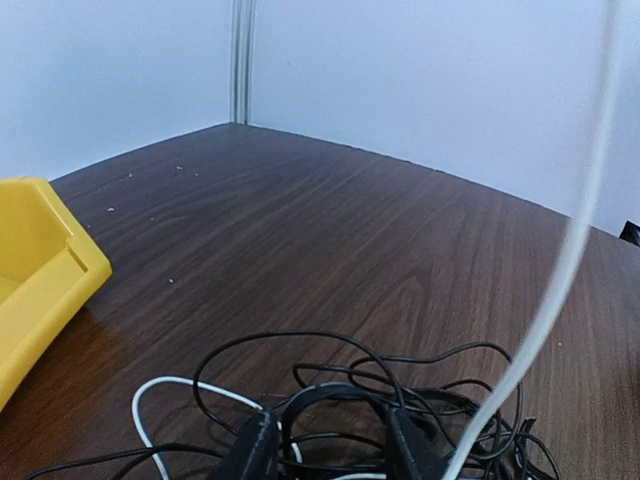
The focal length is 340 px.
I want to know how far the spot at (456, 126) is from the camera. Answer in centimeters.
44.4
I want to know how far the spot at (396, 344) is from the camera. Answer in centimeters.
17.2
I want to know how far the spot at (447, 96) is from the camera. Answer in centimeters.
43.1
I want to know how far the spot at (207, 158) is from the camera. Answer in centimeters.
39.4
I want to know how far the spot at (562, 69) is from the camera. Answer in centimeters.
33.1
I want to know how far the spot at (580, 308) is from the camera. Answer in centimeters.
20.6
